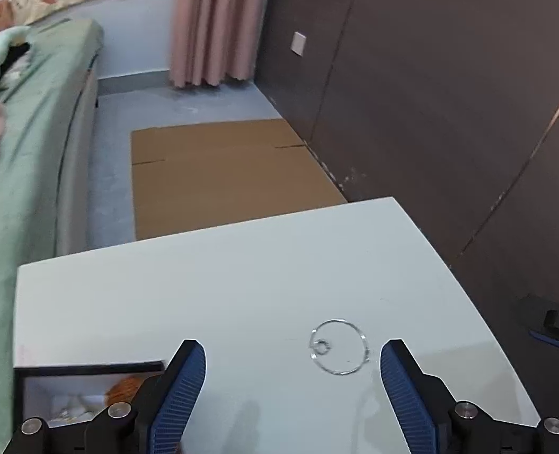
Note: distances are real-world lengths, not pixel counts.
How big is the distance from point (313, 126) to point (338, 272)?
39.60 inches

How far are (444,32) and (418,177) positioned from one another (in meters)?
0.386

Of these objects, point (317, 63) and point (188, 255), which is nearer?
point (188, 255)

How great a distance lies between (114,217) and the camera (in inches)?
34.67

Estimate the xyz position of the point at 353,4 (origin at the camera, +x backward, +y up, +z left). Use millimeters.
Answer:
(-857, 727, -228)

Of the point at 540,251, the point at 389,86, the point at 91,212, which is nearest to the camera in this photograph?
the point at 540,251

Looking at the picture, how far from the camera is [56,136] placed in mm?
501

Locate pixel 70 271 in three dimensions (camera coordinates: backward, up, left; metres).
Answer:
(-0.253, -0.036, 0.193)

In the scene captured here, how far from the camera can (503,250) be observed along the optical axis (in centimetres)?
57.4

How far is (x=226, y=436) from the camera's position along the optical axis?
19.0 cm

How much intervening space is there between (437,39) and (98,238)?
102.2 cm

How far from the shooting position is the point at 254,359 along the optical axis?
23.5 centimetres

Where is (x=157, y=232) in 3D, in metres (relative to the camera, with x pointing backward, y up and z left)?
(-0.871, -0.012, 0.341)

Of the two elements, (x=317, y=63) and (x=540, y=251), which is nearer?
(x=540, y=251)

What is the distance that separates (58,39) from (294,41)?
36.35 inches

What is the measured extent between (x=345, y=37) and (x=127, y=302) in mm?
1033

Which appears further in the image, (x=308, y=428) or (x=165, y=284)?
(x=165, y=284)

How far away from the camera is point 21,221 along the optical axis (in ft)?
0.990

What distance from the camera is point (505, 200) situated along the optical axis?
556 millimetres

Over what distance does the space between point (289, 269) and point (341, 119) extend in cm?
86.8

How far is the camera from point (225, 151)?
118.6 centimetres

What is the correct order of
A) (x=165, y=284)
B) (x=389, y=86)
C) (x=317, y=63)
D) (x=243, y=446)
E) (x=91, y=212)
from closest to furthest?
(x=243, y=446), (x=165, y=284), (x=389, y=86), (x=91, y=212), (x=317, y=63)

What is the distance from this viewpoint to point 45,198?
396 millimetres
